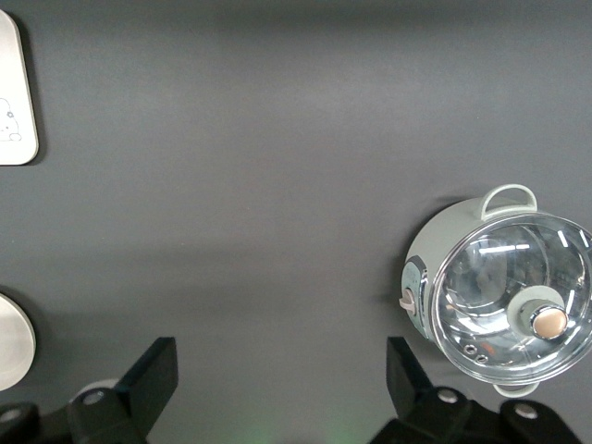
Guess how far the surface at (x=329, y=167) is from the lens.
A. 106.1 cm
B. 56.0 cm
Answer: B. 56.0 cm
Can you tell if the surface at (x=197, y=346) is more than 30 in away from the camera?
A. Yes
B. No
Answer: B. No
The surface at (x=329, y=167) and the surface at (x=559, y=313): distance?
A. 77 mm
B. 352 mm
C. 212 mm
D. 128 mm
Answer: B. 352 mm
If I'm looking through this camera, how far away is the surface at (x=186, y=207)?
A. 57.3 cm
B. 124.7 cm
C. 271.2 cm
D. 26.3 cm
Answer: A. 57.3 cm
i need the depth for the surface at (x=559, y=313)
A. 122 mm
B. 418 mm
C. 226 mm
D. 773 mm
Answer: B. 418 mm
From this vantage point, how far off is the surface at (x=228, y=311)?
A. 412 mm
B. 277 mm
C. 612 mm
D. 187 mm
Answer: C. 612 mm
